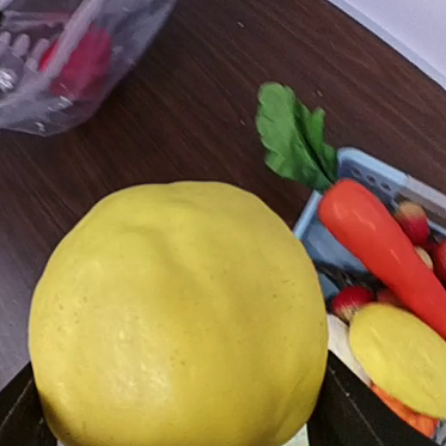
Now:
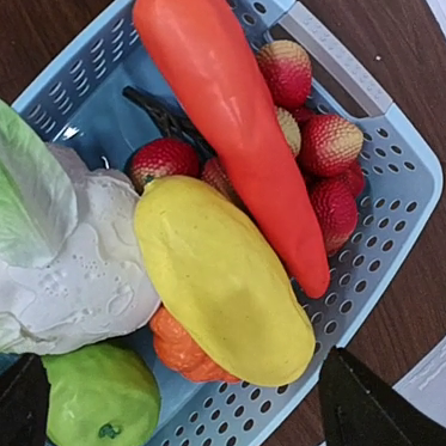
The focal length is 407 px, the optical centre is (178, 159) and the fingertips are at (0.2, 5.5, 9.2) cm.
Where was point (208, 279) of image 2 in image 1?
[407, 355]
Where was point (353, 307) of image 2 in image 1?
out of view
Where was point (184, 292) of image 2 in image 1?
[394, 369]
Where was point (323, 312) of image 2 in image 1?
out of view
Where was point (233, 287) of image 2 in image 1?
[422, 357]
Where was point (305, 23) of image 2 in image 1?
[415, 188]
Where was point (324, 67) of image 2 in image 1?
[433, 211]
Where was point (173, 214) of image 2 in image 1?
[377, 324]
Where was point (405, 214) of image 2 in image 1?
out of view
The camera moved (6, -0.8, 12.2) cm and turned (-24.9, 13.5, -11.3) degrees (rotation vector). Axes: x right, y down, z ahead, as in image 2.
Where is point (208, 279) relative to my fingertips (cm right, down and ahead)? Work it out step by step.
Same point in image 1: (407, 355)
Lens distortion: too large to triangulate
Depth by eye ~ 15.8 cm
Right of the camera = (x - centre x) * depth / focal length = (208 - 178) * 15.8 / 407 = 1.2 cm
Down from the camera = (y - centre y) * depth / focal length = (279 - 159) * 15.8 / 407 = 4.7 cm
Offset = (right, down, depth) - fingertips = (1.2, 4.7, 15.8) - (0.2, 5.5, 9.2) = (1.0, -0.8, 6.6) cm
Between the fingers? no
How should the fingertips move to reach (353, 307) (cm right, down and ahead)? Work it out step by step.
Same point in image 1: out of view, so can't triangulate
Depth by eye ~ 20.5 cm
Right of the camera ~ 9.9 cm
Down from the camera ~ 8.4 cm
Offset = (right, down, depth) - fingertips = (9.9, 8.4, 20.5) - (0.2, 5.5, 9.2) = (9.7, 2.9, 11.3) cm
Between the fingers? no
